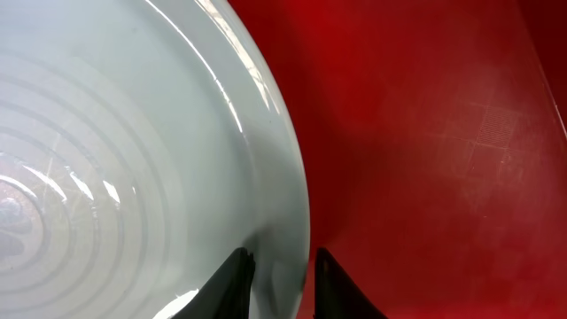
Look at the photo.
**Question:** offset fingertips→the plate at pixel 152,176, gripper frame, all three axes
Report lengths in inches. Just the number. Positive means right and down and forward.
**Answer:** (-1.6, -1.1, +0.2)

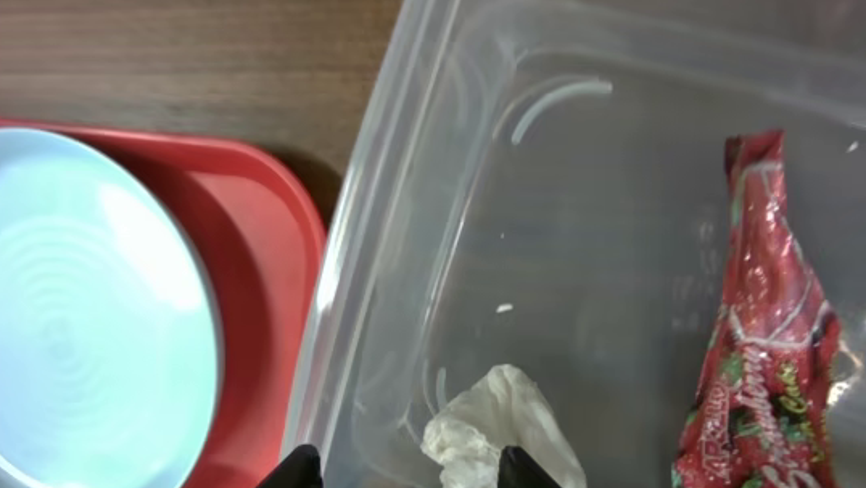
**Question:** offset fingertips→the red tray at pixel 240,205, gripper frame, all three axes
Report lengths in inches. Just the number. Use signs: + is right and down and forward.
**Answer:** (-2.8, -0.3, +5.5)

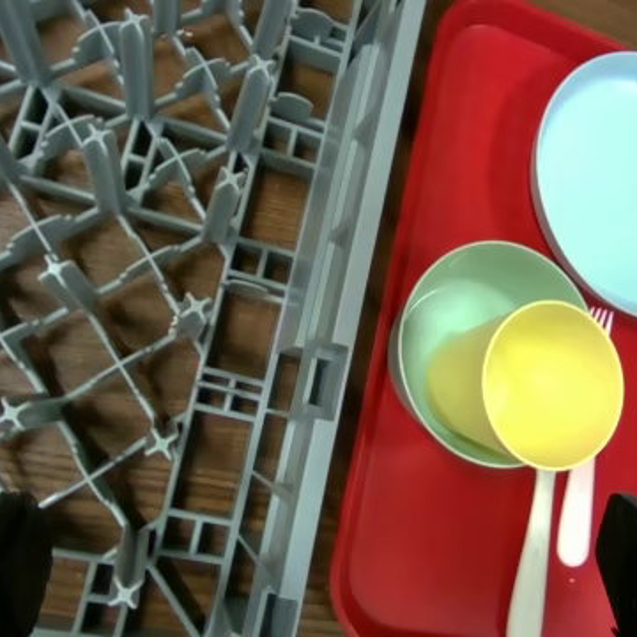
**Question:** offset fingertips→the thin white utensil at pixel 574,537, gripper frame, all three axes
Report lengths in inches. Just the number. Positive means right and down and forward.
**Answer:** (+6.0, +7.8, +7.2)

